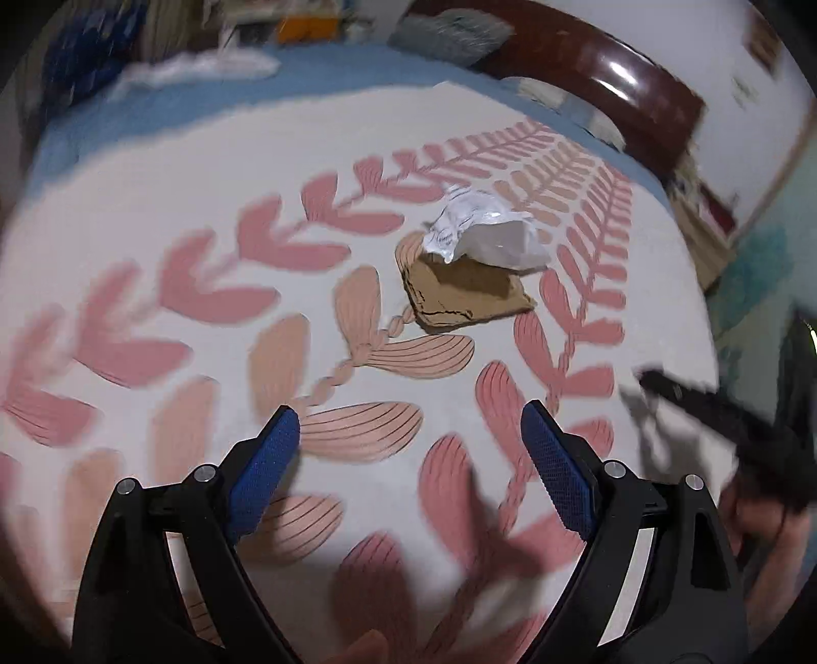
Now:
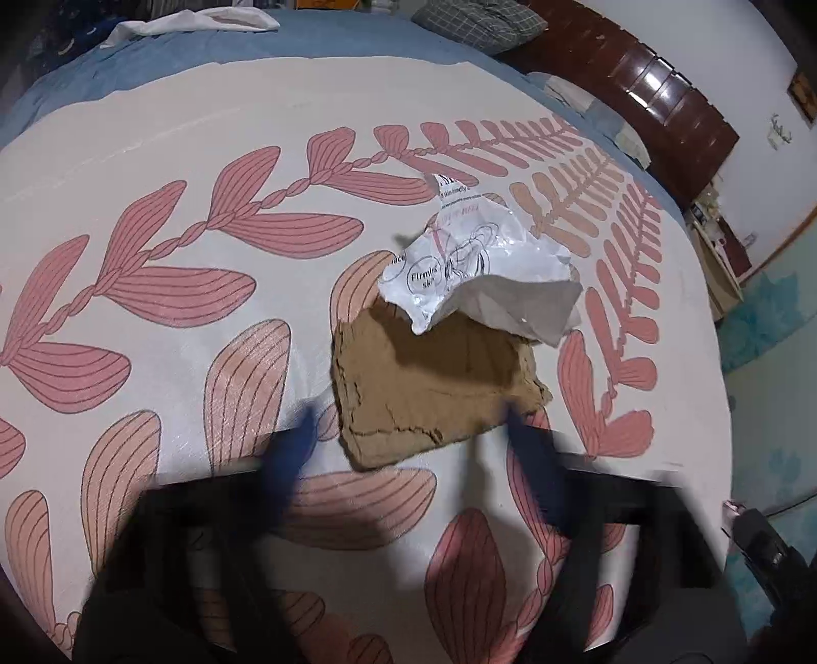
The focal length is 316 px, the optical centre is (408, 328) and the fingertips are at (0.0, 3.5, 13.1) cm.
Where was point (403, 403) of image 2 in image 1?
[447, 300]
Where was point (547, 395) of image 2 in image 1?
[533, 302]
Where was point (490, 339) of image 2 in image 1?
[490, 273]
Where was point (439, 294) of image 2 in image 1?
[457, 247]
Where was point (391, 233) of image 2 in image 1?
[421, 221]
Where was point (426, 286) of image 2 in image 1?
[448, 244]
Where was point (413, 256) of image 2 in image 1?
[438, 228]
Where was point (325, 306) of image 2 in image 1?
[393, 259]
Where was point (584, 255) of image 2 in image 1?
[555, 225]
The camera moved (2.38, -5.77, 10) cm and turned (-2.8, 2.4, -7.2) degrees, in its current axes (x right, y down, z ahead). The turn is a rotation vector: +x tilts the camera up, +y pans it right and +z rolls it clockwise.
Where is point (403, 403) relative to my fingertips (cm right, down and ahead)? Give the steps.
Match in image 1: (447, 300)
Lens distortion: small
Without the rotation = (447, 300) rotated by (2.8, -2.4, 7.2) degrees = (438, 289)
Shift in y = 289 - 403 = -114 px
Pixels from centre = 289 - 328 = -39 px
Depth = (focal length · move down - pixels from centre · move ahead) / shift = (316 · (-5.77) - (-39) · 10) / (-114) = (-1823.32 - (-390)) / (-114) = -1433.32 / (-114) = 12.6 cm
Right of the camera = (x - centre x) · depth / focal length = (403 - 408) · 12.6 / 316 = -0.2 cm
Down from the camera = (y - centre y) · depth / focal length = (403 - 328) · 12.6 / 316 = 3.0 cm
From the fingertips = (right, down, depth) - fingertips = (-0.2, 3.0, 12.6) - (0.0, 3.5, 13.1) = (-0.2, -0.5, -0.5) cm
Between the fingers? yes
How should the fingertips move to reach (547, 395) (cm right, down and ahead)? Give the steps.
Match in image 1: (533, 302)
Lens distortion: too large to triangulate
Estimated depth ≈ 15.8 cm
Right of the camera ≈ 7.6 cm
Down from the camera ≈ 3.7 cm
From the fingertips = (right, down, depth) - fingertips = (7.6, 3.7, 15.8) - (0.0, 3.5, 13.1) = (7.6, 0.2, 2.7) cm
Between the fingers? no
